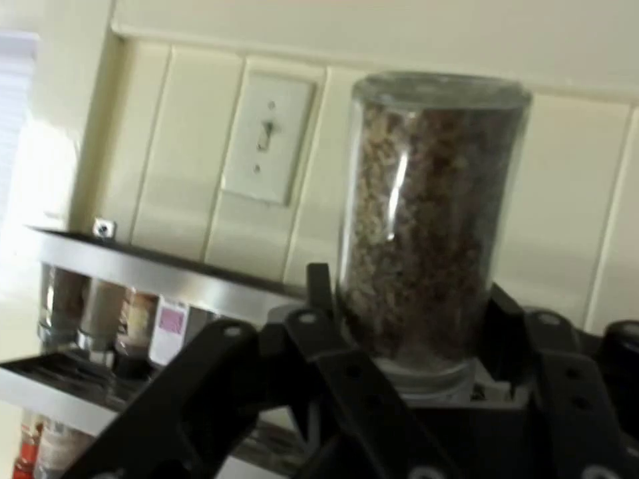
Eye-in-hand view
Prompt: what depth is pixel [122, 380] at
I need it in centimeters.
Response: about 46.7 cm

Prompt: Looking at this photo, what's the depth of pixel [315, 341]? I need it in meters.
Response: about 0.115 m

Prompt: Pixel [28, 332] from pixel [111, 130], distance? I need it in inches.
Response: about 9.1 in

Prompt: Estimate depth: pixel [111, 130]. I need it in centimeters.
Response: about 50.8 cm

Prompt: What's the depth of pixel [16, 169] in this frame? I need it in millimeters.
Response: about 518 mm

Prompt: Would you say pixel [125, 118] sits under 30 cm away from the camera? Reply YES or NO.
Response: NO

